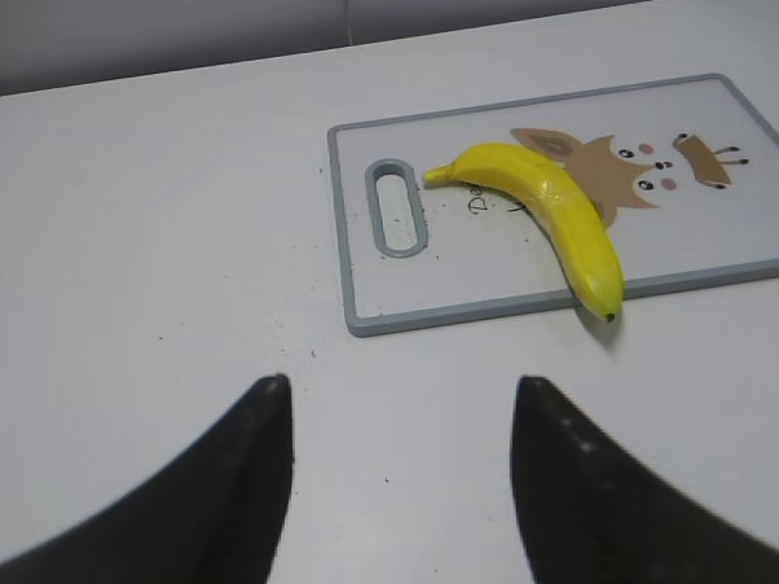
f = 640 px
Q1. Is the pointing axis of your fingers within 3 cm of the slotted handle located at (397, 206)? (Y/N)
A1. N

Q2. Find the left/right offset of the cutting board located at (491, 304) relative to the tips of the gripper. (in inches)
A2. To be in line with the cutting board located at (491, 304), the fingertips should slide 2.6 in right.

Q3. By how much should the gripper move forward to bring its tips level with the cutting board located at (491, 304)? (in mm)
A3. In the gripper's forward direction, the gap from the tips to the cutting board located at (491, 304) measures 290 mm.

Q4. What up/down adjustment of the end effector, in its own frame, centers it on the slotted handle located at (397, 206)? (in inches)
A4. For the arm to point straight at the slotted handle located at (397, 206), its up/down shift in the tool frame is 2.9 in down.

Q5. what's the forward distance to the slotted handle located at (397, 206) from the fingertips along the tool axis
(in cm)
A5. Depth-wise, along the approach, the slotted handle located at (397, 206) lies in front of the fingers by 38.6 cm.

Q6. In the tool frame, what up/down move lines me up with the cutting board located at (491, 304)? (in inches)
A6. The TCP, moving up or down in the end effector's frame to center on the cutting board located at (491, 304), needs to go 4.4 in down.

